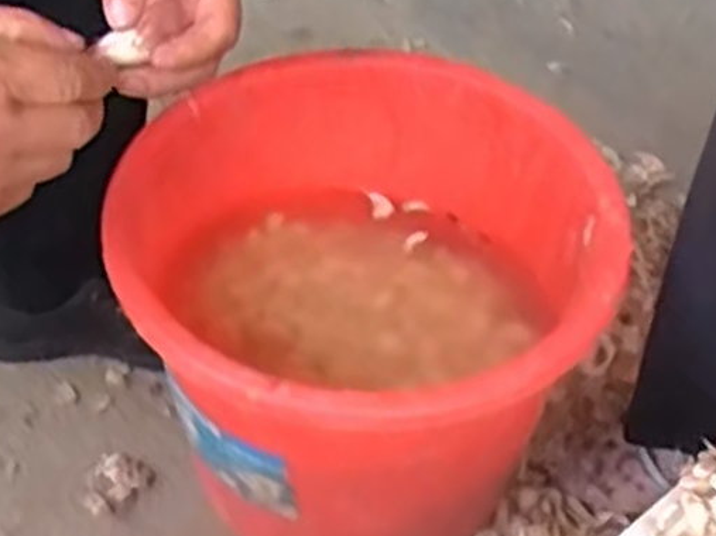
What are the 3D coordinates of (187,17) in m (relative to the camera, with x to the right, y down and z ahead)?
(-0.091, -0.134, 0.576)

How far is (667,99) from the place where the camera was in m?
1.318

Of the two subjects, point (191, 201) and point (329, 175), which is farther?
point (329, 175)

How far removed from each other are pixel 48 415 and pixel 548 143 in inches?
20.14

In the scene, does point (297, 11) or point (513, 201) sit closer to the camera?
point (513, 201)

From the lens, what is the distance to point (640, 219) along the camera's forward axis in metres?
1.116

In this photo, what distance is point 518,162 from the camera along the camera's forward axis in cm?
84.2

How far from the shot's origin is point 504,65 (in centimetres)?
132.9

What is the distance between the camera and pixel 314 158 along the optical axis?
2.973 ft

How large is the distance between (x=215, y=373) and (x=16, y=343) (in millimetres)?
429

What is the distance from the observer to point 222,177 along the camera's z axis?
857 millimetres

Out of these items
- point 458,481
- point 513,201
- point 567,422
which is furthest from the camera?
point 567,422

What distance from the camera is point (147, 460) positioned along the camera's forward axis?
935 millimetres

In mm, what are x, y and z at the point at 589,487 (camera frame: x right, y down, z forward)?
(188, 178, 886)

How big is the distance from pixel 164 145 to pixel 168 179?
0.027 metres

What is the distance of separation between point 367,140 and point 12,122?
1.520 ft

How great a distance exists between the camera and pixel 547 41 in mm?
1377

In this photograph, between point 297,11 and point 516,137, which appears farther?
point 297,11

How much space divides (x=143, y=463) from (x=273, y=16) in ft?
2.105

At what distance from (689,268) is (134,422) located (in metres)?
0.495

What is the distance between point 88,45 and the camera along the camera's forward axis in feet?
1.746

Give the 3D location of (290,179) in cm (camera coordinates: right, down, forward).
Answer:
(-5.7, -7.4, 90.4)

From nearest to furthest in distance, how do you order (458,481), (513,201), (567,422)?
(458,481) → (513,201) → (567,422)
